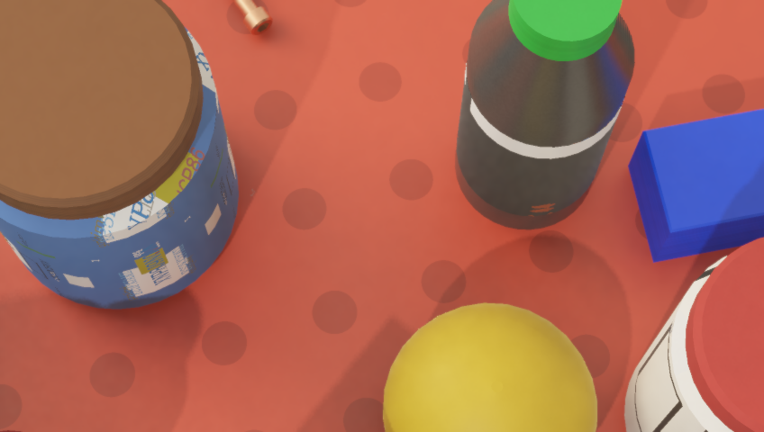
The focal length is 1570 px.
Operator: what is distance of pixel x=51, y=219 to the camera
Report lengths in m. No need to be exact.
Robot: About 0.45 m
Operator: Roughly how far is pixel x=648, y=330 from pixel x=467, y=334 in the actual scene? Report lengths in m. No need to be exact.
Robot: About 0.09 m
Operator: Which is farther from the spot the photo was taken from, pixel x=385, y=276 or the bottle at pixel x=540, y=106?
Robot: Pixel x=385, y=276
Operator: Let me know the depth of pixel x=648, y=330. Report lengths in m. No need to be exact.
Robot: About 0.53 m
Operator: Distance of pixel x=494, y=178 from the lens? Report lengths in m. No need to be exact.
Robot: About 0.51 m
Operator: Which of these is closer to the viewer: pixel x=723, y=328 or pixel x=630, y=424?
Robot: Pixel x=723, y=328
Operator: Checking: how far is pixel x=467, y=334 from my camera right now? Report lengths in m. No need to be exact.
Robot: About 0.47 m
